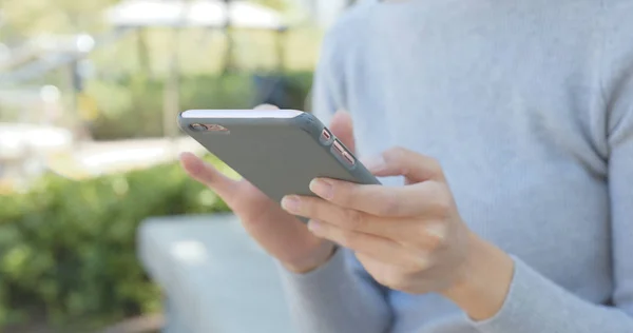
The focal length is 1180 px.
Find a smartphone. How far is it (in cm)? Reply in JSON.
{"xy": [275, 148], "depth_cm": 66.2}
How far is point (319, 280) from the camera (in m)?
0.849
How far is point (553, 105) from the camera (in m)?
0.799
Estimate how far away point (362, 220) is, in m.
0.658
